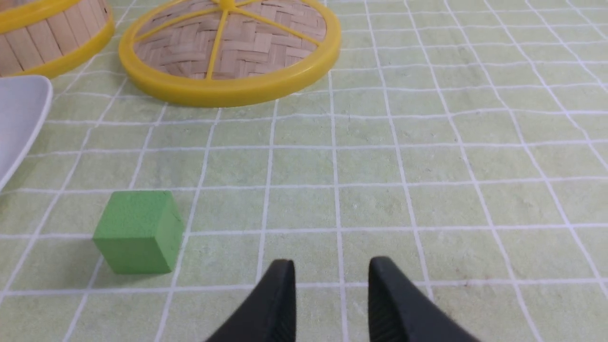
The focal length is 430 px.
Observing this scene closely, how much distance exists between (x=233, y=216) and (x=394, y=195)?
0.110 metres

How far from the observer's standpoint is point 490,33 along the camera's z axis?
46.0 cm

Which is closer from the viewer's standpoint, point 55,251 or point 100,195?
point 55,251

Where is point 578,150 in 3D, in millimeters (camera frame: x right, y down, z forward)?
(198, -21, 323)

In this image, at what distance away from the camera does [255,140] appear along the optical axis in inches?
13.32

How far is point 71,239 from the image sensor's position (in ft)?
0.893

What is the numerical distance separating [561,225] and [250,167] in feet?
0.690

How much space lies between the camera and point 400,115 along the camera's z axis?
35.9cm

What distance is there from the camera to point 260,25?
415 millimetres

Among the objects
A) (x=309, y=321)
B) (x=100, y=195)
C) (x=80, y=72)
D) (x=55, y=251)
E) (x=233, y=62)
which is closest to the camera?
(x=309, y=321)

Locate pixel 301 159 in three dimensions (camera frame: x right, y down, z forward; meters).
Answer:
(-0.008, -0.015, 0.321)

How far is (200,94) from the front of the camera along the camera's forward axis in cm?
36.8

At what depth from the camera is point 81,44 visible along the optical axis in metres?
0.429

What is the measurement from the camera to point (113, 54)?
44.5 cm

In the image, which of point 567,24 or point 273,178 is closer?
point 273,178

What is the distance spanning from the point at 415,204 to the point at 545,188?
9.1 centimetres

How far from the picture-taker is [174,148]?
334 mm

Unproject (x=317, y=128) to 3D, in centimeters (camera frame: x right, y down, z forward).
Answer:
(0.3, -4.1, 34.8)

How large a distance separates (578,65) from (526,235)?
0.234m

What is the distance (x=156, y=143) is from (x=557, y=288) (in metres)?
0.291

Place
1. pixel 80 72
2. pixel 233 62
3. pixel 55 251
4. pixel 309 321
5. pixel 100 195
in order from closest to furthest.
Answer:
pixel 309 321 < pixel 55 251 < pixel 100 195 < pixel 233 62 < pixel 80 72

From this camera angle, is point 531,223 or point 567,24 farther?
point 567,24

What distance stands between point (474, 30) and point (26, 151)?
0.433 meters
